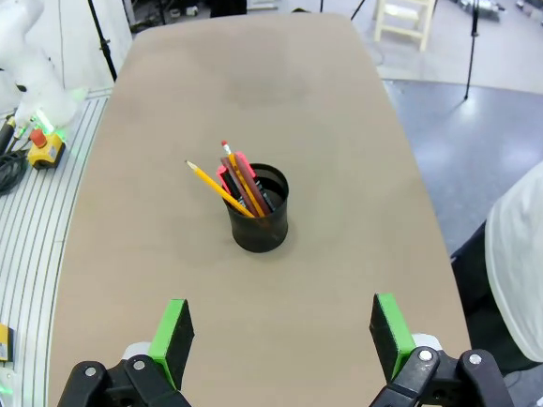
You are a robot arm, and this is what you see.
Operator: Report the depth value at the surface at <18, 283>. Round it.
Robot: 59 cm
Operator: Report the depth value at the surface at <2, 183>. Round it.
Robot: 71 cm
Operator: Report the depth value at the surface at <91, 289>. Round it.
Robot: 45 cm
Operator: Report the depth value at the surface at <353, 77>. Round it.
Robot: 69 cm
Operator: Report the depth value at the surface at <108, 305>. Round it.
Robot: 44 cm
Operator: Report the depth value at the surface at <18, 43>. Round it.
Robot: 58 cm
